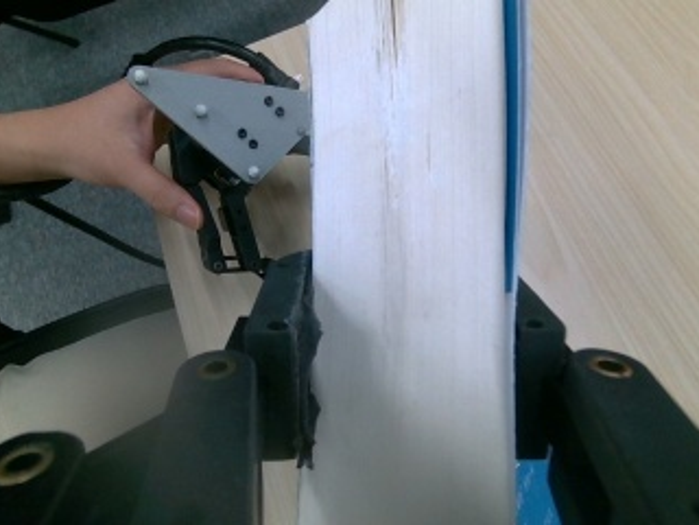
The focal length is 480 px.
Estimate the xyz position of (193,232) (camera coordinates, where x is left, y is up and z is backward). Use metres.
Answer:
(0.119, 0.023, -0.360)

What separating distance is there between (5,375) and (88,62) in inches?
48.15

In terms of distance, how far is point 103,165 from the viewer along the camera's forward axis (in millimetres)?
276

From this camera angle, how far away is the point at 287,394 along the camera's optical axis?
77 millimetres

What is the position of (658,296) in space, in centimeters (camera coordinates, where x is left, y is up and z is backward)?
(-19.7, -2.1, -30.2)

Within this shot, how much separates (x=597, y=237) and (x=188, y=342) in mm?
288

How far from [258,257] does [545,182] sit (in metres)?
0.21

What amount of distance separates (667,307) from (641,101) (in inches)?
6.23

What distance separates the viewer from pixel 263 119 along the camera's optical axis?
0.763ft

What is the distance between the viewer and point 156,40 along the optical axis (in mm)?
1338

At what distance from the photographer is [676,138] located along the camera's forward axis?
1.112 ft

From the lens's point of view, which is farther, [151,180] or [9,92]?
[9,92]

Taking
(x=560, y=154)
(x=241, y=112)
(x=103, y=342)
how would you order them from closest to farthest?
(x=241, y=112)
(x=560, y=154)
(x=103, y=342)

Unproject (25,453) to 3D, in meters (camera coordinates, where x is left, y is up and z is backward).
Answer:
(0.039, -0.023, -0.056)

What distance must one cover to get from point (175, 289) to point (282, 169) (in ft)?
0.40

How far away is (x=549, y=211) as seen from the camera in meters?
0.33

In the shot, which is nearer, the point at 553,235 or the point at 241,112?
the point at 241,112

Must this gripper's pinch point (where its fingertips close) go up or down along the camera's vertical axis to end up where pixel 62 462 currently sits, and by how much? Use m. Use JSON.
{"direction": "down", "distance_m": 0.017}

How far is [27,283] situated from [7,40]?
80.9 centimetres

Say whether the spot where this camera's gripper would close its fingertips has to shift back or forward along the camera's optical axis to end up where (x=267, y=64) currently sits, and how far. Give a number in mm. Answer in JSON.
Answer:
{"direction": "forward", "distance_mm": 140}

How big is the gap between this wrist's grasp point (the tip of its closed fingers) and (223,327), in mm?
240

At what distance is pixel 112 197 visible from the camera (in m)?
1.22

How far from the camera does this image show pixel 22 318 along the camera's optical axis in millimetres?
1113

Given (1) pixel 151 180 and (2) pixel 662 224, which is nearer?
(1) pixel 151 180

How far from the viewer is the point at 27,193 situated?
322 mm

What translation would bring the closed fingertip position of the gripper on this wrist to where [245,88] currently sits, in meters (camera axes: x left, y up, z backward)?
(0.057, 0.090, -0.114)

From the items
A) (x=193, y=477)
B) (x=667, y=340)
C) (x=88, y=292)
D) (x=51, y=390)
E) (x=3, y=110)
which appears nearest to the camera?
(x=193, y=477)
